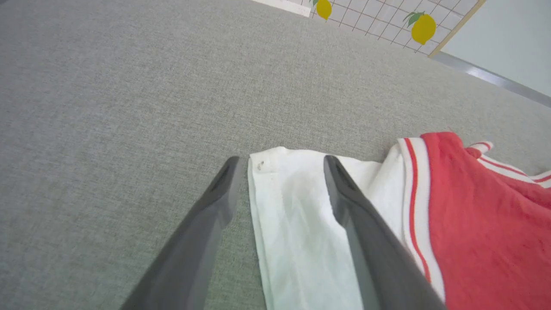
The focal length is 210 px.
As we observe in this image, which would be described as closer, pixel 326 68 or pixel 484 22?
pixel 326 68

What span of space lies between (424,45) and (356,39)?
2.145ft

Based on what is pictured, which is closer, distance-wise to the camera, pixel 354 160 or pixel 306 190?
pixel 306 190

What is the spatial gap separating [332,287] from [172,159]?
121 millimetres

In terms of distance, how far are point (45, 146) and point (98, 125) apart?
32mm

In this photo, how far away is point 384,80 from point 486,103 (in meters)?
0.15

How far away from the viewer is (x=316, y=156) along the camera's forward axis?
0.15 metres

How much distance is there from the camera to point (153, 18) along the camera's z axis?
20.2 centimetres

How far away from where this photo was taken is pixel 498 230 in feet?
0.43

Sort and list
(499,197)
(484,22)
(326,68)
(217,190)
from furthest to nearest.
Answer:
(484,22), (326,68), (499,197), (217,190)

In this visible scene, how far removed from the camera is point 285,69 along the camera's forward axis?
0.644 ft

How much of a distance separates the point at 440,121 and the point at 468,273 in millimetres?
142

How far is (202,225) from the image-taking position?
2.82 inches

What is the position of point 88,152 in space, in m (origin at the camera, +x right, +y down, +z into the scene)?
(-0.116, 0.004, 0.128)

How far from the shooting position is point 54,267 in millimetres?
99

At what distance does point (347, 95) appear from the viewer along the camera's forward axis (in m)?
0.20

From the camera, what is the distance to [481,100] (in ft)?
0.82

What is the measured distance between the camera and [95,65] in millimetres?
162

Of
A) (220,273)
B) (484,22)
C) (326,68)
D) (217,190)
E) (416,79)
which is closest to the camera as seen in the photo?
(217,190)

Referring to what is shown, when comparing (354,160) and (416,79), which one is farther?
(416,79)

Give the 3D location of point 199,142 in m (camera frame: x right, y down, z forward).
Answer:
(-0.051, -0.003, 0.144)

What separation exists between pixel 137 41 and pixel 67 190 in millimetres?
135

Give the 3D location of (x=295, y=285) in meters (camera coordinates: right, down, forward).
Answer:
(0.011, 0.075, 0.111)
